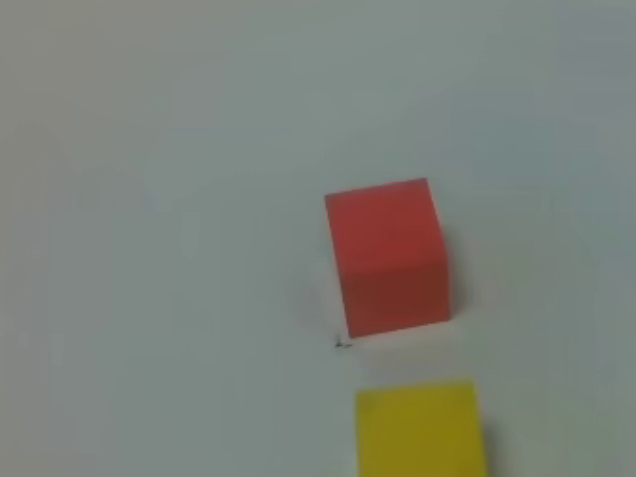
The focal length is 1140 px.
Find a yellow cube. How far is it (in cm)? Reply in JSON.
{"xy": [423, 464], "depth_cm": 35.9}
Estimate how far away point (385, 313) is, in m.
0.431
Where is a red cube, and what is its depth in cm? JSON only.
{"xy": [387, 252], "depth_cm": 41.3}
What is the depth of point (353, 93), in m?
0.533
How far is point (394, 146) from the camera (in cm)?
50.8
